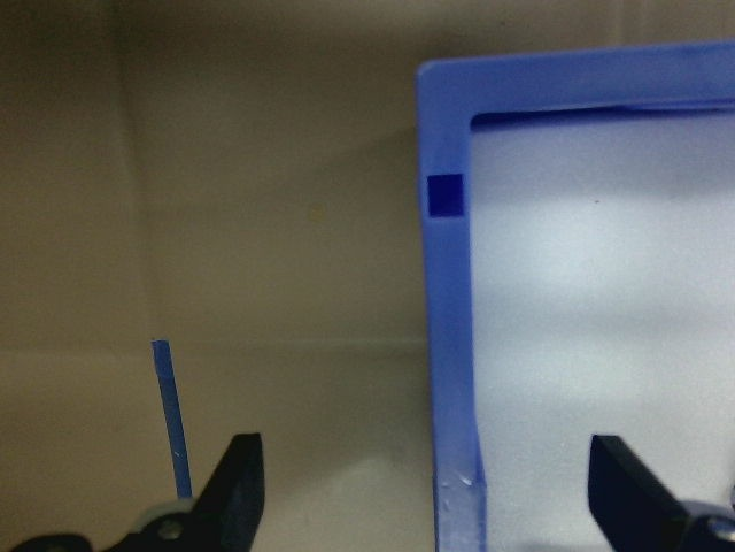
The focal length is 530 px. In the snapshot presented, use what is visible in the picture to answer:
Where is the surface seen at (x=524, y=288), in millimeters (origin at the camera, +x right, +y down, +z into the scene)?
(68, 5, 239)

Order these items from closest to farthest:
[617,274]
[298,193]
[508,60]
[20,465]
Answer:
1. [508,60]
2. [617,274]
3. [298,193]
4. [20,465]

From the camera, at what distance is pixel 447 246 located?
12.7 centimetres

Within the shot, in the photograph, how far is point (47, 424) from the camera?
319mm

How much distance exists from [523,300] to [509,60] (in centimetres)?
14.4

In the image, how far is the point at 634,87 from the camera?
115 millimetres

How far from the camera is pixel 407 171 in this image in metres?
0.258

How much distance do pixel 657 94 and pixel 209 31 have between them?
0.682ft

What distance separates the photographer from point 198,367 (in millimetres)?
299

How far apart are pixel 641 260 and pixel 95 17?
27.5cm

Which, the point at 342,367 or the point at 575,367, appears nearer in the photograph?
the point at 575,367

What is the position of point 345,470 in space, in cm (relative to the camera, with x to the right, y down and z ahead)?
(-1.6, 11.2, 30.7)

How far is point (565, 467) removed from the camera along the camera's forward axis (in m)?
0.265

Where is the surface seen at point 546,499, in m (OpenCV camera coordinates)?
(0.089, 0.114, 0.272)

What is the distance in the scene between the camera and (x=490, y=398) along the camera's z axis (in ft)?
0.840

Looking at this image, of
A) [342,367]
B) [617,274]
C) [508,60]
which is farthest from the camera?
[342,367]

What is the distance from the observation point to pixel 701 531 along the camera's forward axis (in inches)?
4.05

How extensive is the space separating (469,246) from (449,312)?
0.056ft

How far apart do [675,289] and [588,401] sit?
0.065 metres

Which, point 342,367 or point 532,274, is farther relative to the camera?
point 342,367

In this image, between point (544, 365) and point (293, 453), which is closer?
point (544, 365)

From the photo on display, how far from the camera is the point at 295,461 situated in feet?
1.013
